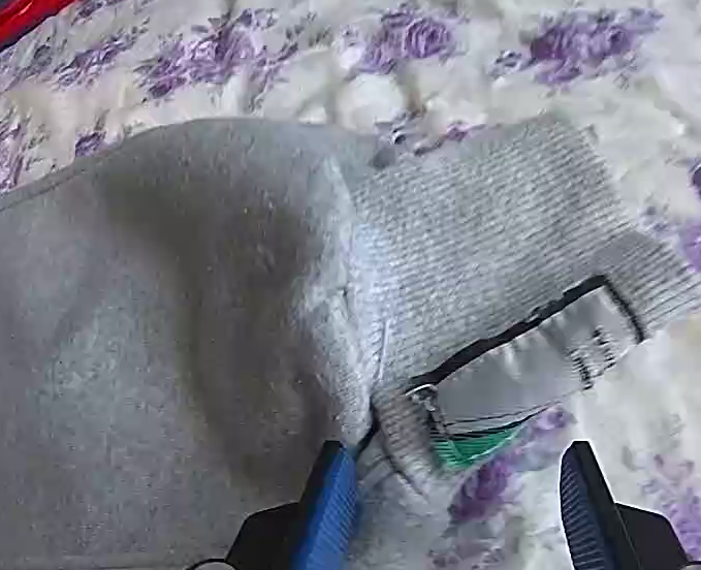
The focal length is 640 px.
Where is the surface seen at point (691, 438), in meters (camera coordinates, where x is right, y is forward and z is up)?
(0.080, 0.133, -0.037)

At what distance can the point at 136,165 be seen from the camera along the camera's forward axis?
0.651ft

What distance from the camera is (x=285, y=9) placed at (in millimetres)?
303

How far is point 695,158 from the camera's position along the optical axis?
0.569 ft

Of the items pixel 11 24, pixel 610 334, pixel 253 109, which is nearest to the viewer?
pixel 610 334

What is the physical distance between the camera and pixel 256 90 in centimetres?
27.1

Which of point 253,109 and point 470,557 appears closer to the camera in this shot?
point 470,557

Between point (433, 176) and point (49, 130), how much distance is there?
0.25 m

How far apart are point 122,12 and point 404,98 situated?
24.2 centimetres

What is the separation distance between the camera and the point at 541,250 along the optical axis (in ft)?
0.47

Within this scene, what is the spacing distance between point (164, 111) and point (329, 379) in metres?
0.20

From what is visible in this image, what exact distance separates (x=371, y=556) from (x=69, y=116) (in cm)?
27.9

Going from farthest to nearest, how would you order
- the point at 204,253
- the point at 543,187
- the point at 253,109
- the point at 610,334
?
the point at 253,109 > the point at 204,253 > the point at 543,187 > the point at 610,334

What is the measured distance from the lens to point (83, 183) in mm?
217

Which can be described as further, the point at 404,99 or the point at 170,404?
the point at 404,99

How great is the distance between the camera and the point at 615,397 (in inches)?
5.74

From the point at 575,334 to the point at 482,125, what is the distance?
109 millimetres

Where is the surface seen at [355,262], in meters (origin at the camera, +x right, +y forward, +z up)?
(0.001, 0.146, 0.005)

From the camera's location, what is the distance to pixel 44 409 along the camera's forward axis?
184 mm

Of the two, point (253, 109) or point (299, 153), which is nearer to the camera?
point (299, 153)

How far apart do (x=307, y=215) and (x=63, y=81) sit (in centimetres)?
27.0

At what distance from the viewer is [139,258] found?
19.2 centimetres

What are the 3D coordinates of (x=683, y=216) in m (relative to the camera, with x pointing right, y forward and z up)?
(0.095, 0.164, 0.020)
